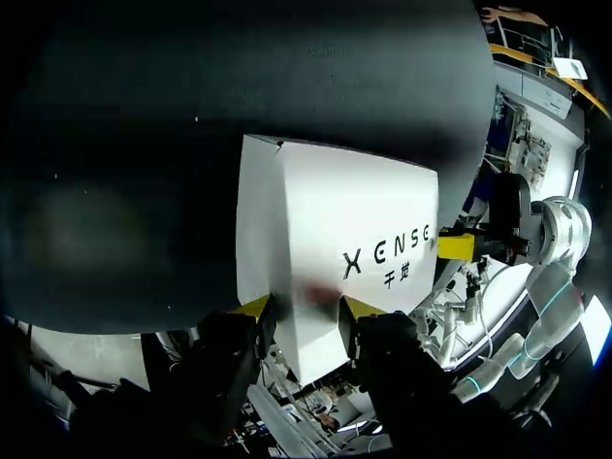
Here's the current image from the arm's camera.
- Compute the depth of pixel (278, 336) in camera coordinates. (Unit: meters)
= 0.108
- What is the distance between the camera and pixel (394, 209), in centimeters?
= 13.0
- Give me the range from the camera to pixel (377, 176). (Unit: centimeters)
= 11.5
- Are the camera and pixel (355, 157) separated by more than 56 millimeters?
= Yes.
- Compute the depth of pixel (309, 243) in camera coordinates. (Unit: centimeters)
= 9.2
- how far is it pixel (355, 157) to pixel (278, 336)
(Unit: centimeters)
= 11.0
